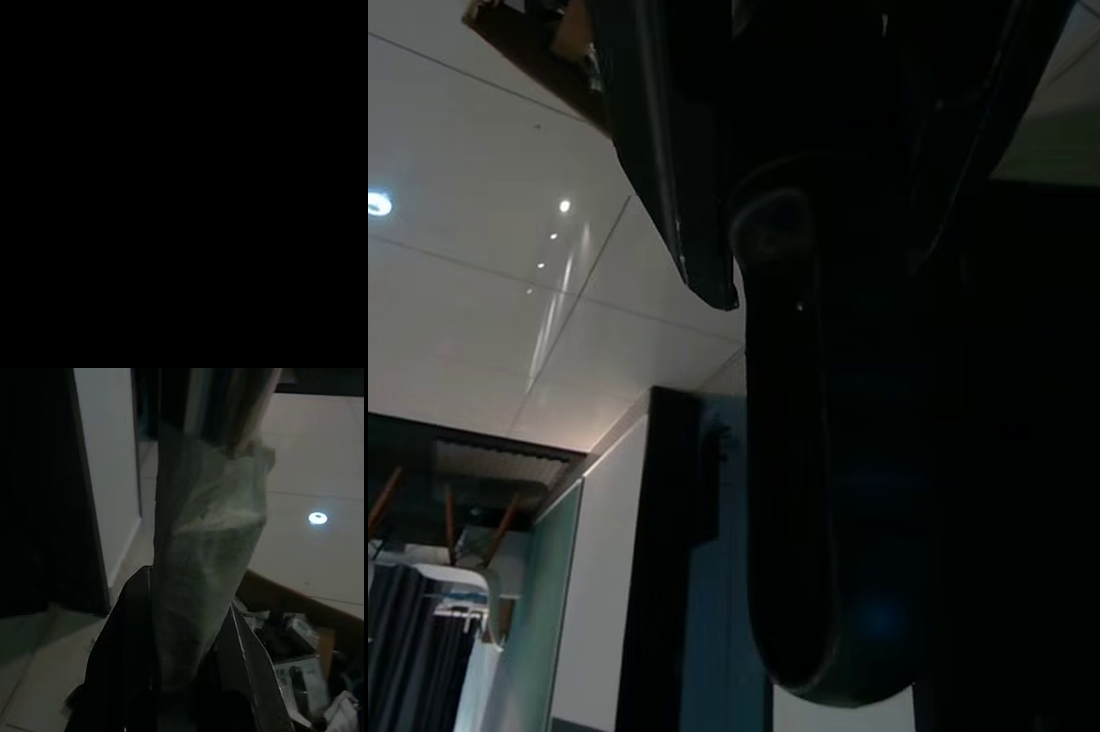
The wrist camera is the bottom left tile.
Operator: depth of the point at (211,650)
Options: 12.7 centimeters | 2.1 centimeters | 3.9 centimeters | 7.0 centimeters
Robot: 7.0 centimeters
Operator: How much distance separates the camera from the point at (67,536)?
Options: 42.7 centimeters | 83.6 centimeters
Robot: 83.6 centimeters
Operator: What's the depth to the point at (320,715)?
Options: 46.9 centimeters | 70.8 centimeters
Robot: 70.8 centimeters
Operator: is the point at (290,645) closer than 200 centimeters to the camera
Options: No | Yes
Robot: Yes
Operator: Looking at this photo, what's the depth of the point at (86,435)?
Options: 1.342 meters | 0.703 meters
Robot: 0.703 meters
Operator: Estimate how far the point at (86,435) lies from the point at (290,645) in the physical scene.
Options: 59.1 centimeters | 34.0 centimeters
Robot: 59.1 centimeters
